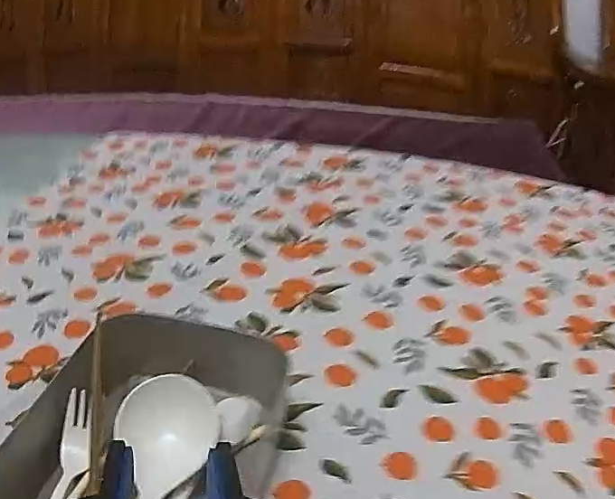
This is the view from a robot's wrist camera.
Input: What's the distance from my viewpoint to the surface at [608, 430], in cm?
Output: ~34.0 cm
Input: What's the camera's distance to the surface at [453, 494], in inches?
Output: ~11.6 in
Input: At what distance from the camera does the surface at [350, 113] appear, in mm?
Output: ~1226 mm
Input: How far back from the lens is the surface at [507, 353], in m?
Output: ~0.403 m
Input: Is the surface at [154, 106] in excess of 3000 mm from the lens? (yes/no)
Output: no
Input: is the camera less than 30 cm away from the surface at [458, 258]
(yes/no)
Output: no
